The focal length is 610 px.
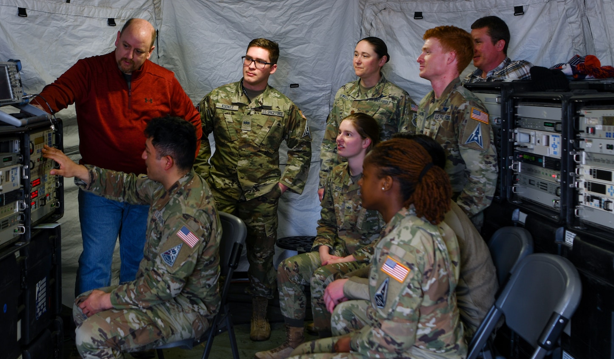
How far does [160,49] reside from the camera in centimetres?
457

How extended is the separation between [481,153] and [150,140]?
1567 mm

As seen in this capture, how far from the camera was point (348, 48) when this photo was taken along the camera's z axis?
4.82 m

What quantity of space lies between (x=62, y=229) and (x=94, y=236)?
0.92m

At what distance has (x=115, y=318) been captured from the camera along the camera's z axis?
257 centimetres

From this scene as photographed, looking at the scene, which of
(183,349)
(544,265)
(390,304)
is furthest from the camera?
(183,349)

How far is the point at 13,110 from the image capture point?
283 cm

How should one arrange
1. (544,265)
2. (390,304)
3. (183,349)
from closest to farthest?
(390,304)
(544,265)
(183,349)

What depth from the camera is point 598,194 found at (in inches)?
99.1

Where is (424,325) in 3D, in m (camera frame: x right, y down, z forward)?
(0.39, 0.48, 2.05)

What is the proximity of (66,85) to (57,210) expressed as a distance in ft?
2.30

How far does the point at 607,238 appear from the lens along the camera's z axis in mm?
2420

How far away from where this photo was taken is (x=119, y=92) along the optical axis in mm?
3461

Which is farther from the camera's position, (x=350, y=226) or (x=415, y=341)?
(x=350, y=226)

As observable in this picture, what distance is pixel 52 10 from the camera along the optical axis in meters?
4.00

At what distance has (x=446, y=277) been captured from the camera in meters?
2.06

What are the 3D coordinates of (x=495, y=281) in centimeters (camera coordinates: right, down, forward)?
(78, 42, 259)

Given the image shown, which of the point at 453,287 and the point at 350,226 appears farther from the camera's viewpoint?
the point at 350,226

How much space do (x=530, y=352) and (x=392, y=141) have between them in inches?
54.6

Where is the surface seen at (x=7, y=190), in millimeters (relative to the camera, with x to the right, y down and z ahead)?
(-1262, 47, 2499)

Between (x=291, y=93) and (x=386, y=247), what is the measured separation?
2.93m

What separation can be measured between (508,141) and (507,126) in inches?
2.9
